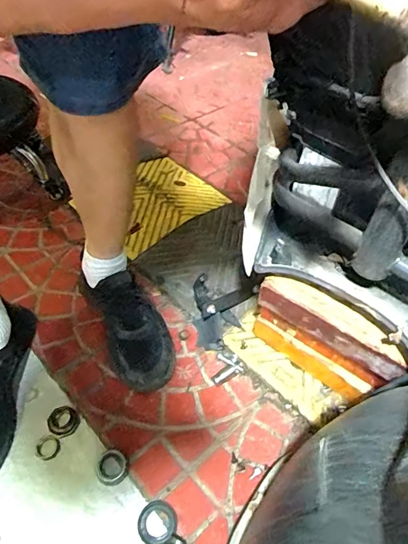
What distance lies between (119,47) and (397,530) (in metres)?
0.517

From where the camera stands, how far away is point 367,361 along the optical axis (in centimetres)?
55.9

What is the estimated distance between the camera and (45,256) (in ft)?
2.746

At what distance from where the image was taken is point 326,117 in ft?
1.622

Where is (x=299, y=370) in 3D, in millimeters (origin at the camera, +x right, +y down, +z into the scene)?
(156, 160, 679)

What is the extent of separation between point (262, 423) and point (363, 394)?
157 mm

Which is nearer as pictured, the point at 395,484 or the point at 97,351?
the point at 395,484

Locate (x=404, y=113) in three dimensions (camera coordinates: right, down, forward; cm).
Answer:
(11.9, -9.4, 24.8)

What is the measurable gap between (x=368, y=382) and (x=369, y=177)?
0.299 meters

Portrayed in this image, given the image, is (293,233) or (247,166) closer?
(293,233)

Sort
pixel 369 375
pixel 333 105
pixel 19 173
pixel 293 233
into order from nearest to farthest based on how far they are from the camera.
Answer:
pixel 333 105, pixel 369 375, pixel 293 233, pixel 19 173

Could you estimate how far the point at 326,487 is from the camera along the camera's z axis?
1.274ft

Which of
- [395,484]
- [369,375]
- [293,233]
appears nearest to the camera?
[395,484]

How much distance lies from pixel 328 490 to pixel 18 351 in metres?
0.499

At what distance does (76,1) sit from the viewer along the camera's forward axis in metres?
0.218

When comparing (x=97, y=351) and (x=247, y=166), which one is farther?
(x=247, y=166)

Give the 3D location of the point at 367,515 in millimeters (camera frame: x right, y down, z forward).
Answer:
(131, 195, 334)

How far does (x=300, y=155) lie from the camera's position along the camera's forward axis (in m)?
0.593

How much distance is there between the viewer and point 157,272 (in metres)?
0.809

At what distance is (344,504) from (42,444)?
43.2cm

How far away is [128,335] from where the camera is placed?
66.4 cm

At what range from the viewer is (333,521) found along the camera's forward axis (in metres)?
0.348

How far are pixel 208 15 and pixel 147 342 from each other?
20.33 inches
